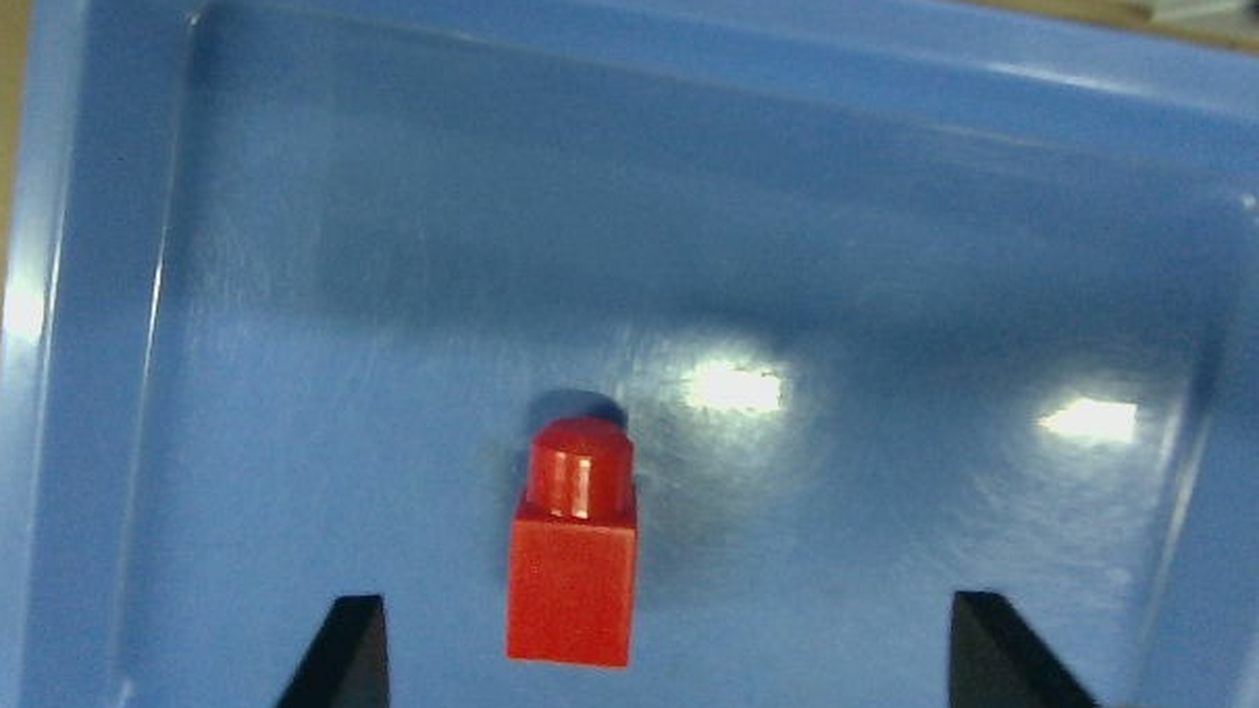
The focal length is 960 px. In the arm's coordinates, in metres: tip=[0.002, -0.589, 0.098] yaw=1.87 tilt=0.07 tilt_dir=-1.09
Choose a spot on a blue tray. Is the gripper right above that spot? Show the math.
Blue tray: at (344, 280)
Going straight down, the gripper lands at: (671, 433)
Offset right in the image: about -0.087 m
Offset up in the image: about 0.043 m
Image right, in the arm's axes = (cos(yaw), sin(yaw)) = (cos(1.87), sin(1.87)) = (-0.295, 0.956)
Image up, in the arm's axes = (-sin(yaw), cos(yaw)) = (-0.956, -0.295)
Move = offset right * image right + offset up * image up = -0.087 * (-0.295, 0.956) + 0.043 * (-0.956, -0.295) = (-0.015, -0.096) m
New position = tip + move = (0.002, -0.589) + (-0.015, -0.096) = (-0.013, -0.685) m
Distance to move = sqrt((-0.015)^2 + (-0.096)^2) = 0.097 m
Lined up (within 0.02 m)? 0.097 >= 0.02, so no
